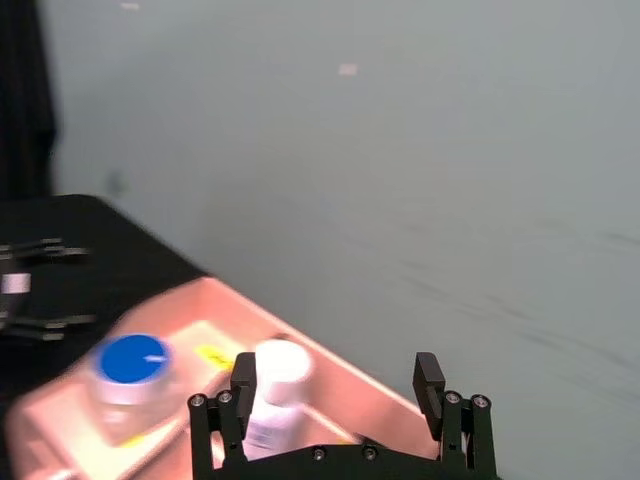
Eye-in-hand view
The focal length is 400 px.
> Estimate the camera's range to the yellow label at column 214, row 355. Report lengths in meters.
About 0.388 m.
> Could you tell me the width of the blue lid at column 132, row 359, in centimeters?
About 5.1 cm.
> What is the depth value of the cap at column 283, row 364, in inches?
About 9.8 in.
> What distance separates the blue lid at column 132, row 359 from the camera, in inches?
About 11.3 in.
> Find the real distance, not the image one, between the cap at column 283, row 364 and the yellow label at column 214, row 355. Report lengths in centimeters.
About 16.5 cm.
